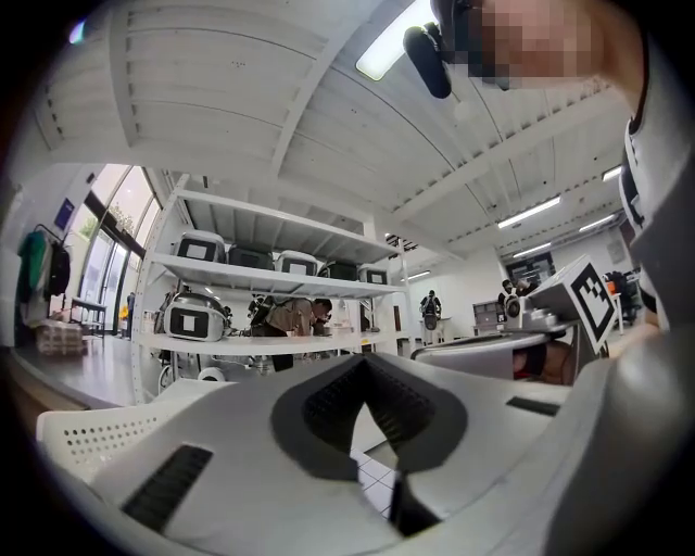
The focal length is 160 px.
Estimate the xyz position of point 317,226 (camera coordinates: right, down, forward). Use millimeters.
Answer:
(-293, -372, 1198)

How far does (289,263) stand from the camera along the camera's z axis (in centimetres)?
112.3

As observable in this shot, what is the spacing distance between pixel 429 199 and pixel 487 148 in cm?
103.6

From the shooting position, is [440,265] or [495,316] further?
[440,265]

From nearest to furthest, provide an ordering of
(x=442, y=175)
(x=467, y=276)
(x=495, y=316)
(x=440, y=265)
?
(x=442, y=175) → (x=495, y=316) → (x=467, y=276) → (x=440, y=265)

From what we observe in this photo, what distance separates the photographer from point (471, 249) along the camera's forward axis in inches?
167.48

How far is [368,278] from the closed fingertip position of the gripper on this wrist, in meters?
1.36

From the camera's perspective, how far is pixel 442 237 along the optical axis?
12.086 feet

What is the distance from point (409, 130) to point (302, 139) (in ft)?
3.58

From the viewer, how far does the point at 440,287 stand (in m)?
4.89

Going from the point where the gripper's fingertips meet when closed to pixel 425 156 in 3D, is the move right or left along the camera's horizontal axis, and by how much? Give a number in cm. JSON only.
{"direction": "right", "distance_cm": 80.0}

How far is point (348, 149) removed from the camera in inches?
59.76

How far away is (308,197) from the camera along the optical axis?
189.5cm

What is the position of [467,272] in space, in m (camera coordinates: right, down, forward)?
(3.297, -0.099, 4.342)

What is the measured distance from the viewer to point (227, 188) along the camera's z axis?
3.27 meters

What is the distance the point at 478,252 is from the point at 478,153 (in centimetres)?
354.4

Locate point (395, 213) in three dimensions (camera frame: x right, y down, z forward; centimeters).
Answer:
(66.0, -104.1, 261.4)

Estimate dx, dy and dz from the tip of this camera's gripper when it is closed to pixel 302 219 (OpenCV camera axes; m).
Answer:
(-0.394, -0.452, 1.002)

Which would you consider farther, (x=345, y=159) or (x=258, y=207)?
(x=345, y=159)

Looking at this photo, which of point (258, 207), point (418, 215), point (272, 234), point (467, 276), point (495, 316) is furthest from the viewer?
point (467, 276)

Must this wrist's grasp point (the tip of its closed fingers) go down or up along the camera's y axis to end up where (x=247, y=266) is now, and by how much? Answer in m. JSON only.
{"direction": "up", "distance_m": 0.109}

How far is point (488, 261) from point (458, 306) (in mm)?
1577

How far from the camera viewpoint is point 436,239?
12.080 feet

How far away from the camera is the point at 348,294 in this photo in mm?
1597

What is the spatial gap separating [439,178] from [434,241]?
1.94 metres

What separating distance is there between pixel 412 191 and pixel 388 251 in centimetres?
119.1

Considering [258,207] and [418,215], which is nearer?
[258,207]
